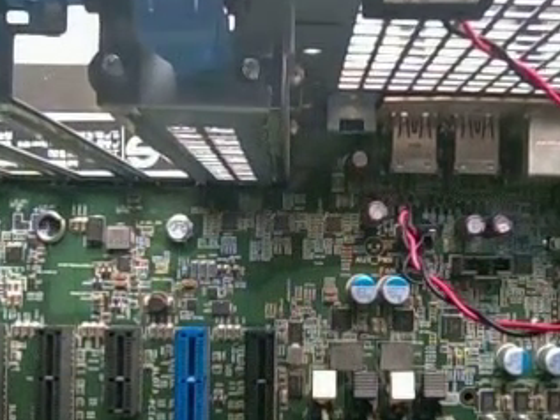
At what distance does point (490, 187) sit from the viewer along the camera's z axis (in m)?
0.21

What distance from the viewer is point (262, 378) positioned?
0.20 m

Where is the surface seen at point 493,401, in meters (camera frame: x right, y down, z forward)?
(0.066, 0.059, 0.208)

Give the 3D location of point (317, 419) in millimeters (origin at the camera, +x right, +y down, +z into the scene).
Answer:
(11, 63, 208)

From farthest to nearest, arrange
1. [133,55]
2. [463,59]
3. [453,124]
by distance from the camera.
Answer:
1. [453,124]
2. [463,59]
3. [133,55]

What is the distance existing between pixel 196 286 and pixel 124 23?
121 mm

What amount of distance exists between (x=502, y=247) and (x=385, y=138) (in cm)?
5.0

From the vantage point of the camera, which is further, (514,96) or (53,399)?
(53,399)

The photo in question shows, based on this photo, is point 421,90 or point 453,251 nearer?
point 421,90

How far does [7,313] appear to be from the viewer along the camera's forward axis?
0.703 ft

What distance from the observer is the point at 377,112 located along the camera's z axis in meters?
0.19

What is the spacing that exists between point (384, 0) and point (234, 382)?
0.15m

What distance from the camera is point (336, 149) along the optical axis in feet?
0.69

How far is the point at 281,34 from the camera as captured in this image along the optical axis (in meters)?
0.11

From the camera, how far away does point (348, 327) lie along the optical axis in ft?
0.69

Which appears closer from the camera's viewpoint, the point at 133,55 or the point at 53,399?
the point at 133,55

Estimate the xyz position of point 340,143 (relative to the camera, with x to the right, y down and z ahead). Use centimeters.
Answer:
(1.8, -2.0, 20.9)

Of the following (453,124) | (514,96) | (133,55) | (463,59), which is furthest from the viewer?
(453,124)

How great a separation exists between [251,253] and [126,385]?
0.176 feet

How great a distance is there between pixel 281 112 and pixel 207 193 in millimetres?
106

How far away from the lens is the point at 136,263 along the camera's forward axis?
0.704ft

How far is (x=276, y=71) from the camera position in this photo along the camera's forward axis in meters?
0.11

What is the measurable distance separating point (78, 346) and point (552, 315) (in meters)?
0.15
